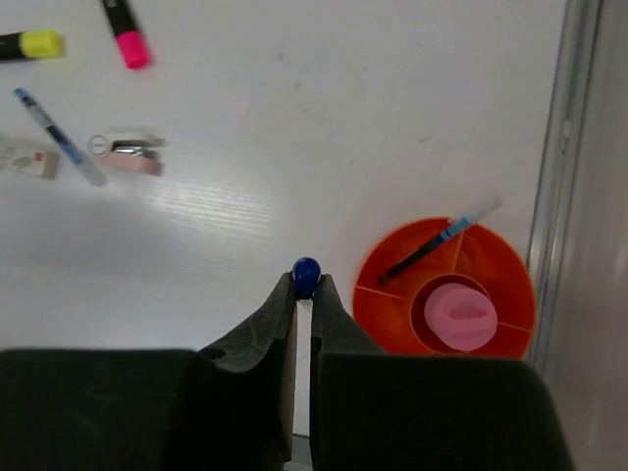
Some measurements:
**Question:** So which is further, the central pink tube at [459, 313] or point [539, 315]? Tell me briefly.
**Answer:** The more distant is point [539, 315].

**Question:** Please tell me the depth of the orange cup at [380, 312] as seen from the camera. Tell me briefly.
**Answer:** 32.2 centimeters from the camera.

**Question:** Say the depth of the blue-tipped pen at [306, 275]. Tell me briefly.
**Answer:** I'd estimate 13.3 centimeters.

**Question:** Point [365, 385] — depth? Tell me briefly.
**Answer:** About 3.2 centimeters from the camera.

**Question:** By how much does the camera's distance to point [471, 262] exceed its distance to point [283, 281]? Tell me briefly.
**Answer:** It's 23.3 centimeters farther away.

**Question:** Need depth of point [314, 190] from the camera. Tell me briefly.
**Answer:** Somewhere near 41.1 centimeters.

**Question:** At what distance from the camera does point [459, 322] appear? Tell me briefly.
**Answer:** About 25.3 centimeters from the camera.

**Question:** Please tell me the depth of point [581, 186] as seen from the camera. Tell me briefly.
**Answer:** Maybe 40.8 centimeters.

